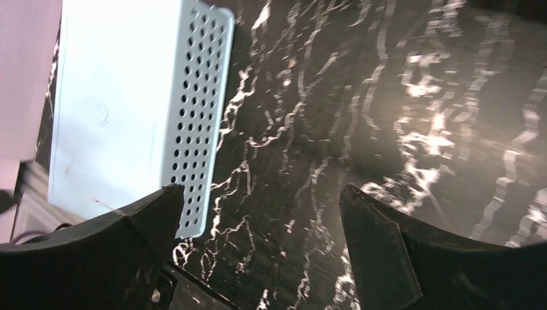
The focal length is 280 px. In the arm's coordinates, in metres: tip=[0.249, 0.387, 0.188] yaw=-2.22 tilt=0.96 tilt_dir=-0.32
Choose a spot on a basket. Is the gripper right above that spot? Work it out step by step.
Basket: pixel (109, 97)
Spot straight below the gripper: (331, 175)
Error right in the image ~ -0.228 m
Error up in the image ~ 0.090 m
Image right, in the arm's axes = (cos(yaw), sin(yaw)) = (cos(-2.22), sin(-2.22)) = (-0.605, -0.797)
Image up, in the arm's axes = (-sin(yaw), cos(yaw)) = (0.797, -0.605)
Move = error right * image right + error up * image up = -0.228 * (-0.605, -0.797) + 0.090 * (0.797, -0.605) = (0.210, 0.127) m
New position = tip + move = (0.249, 0.387) + (0.210, 0.127) = (0.459, 0.514) m
Length of the move = sqrt(0.210**2 + 0.127**2) = 0.245 m
Lined up (within 0.02 m)? 0.245 >= 0.02, so no
